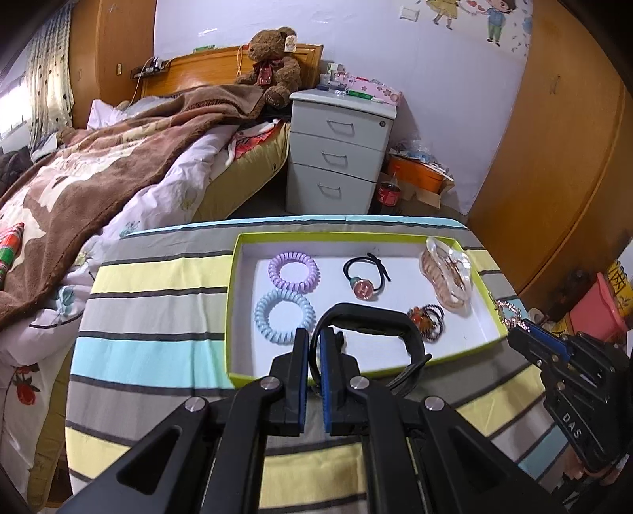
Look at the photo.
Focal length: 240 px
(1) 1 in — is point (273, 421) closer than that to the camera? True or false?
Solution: false
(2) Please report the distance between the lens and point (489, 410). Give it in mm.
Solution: Close to 168 mm.
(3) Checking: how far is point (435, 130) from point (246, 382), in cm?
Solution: About 138.9 cm.
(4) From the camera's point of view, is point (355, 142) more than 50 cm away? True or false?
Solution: true
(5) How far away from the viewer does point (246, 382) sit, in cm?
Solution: Around 15.2 cm.
